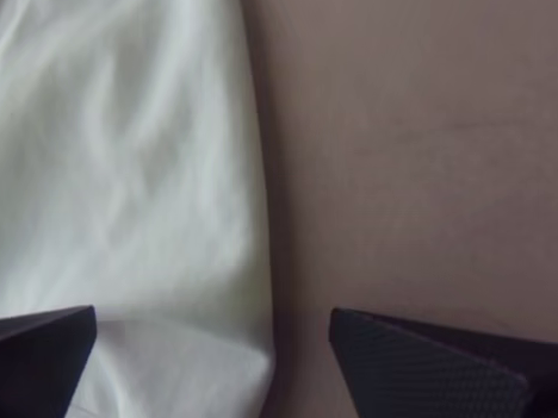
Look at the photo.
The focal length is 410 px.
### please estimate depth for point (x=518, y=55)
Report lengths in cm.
Point (x=518, y=55) appears at a camera distance of 10.3 cm.

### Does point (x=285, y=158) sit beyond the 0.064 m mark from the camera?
Yes

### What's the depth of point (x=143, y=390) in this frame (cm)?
From the lens, point (x=143, y=390) is about 13.8 cm away.

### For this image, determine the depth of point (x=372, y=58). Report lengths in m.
The camera is separated from point (x=372, y=58) by 0.120 m.

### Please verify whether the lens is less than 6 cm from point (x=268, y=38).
No

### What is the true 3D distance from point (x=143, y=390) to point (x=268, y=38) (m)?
As the crow flies, point (x=143, y=390) to point (x=268, y=38) is 0.136 m.

